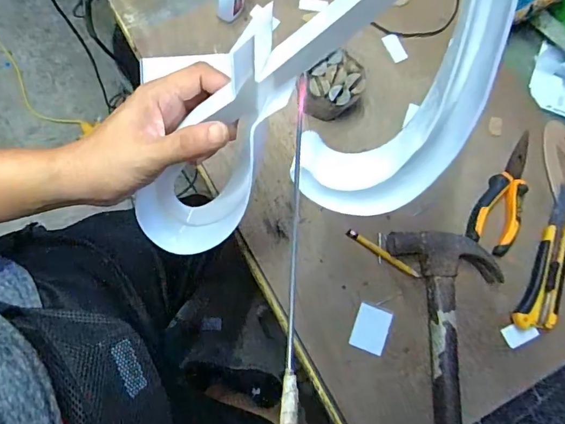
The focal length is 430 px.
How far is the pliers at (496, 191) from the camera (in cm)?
51.9
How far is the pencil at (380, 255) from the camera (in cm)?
50.9
